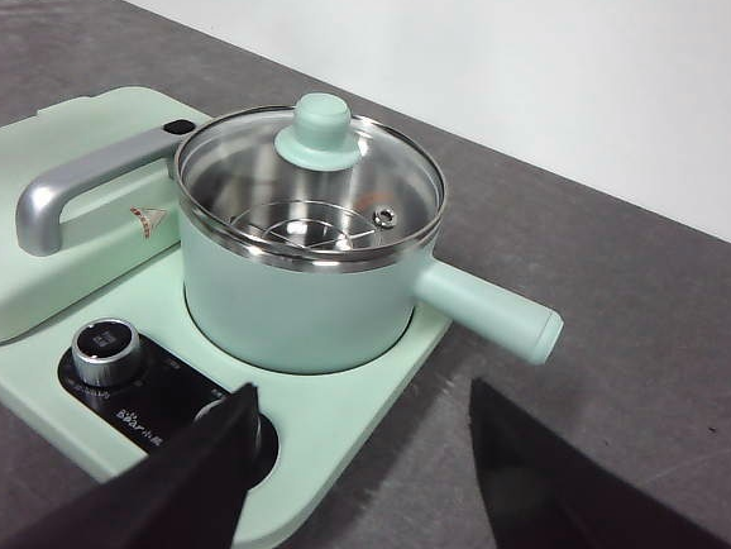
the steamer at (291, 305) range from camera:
29.5cm
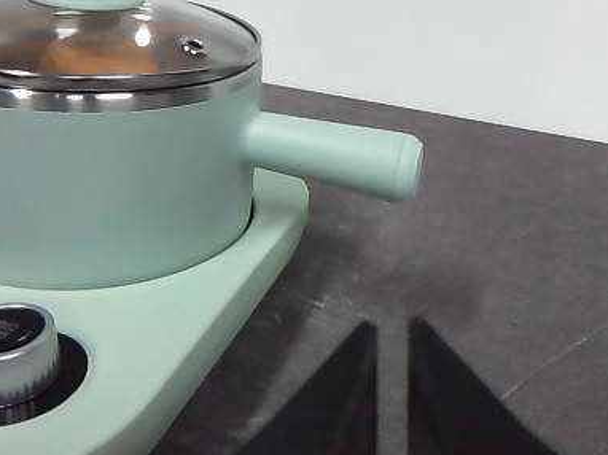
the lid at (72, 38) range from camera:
29.6cm
